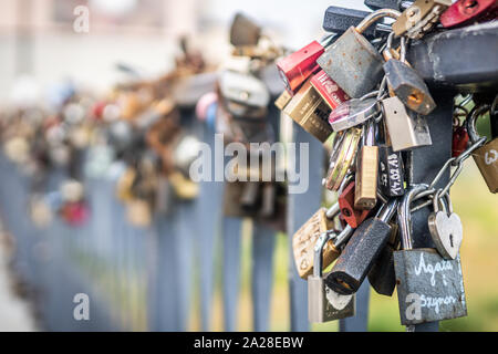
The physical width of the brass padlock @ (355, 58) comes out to 40 mm.
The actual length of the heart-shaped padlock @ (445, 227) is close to 47 mm.
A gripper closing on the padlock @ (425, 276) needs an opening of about 45 mm.
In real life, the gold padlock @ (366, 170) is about 60 mm long.
